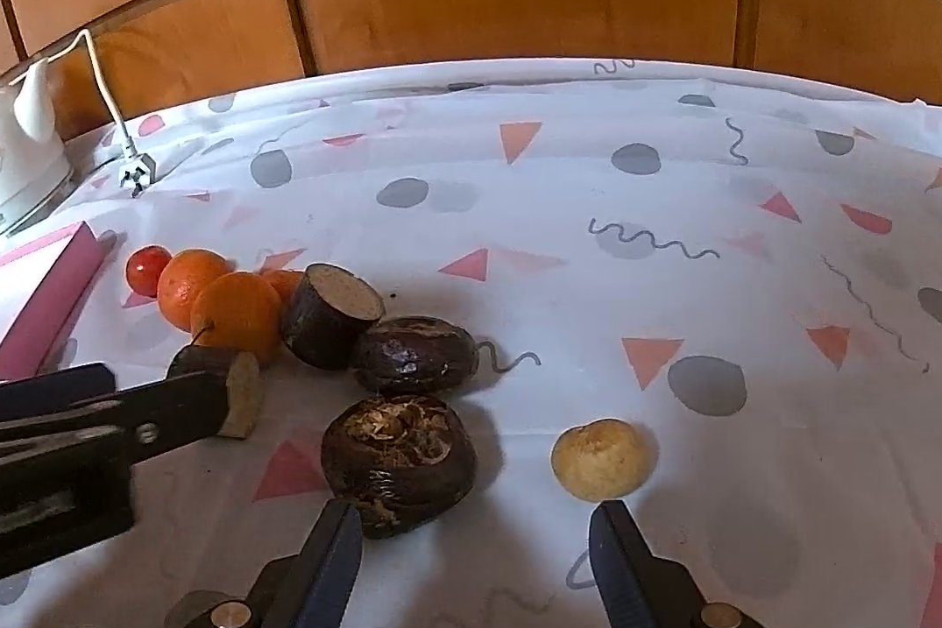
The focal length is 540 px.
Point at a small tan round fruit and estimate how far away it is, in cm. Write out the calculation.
Pixel: (599, 461)
Opposite edges: (555, 475), (647, 446)
Apparent span = sqrt((647 - 555)^2 + (475 - 446)^2) = 96 px
Real span ≈ 2.8 cm
Distance from the camera = focal length * real span / apparent span = 540 * 2.8 / 96 = 15.8 cm
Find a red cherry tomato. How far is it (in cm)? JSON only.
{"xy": [146, 264], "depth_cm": 24.9}
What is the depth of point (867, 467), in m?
0.150
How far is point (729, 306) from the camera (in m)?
0.214
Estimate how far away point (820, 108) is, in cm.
34.6
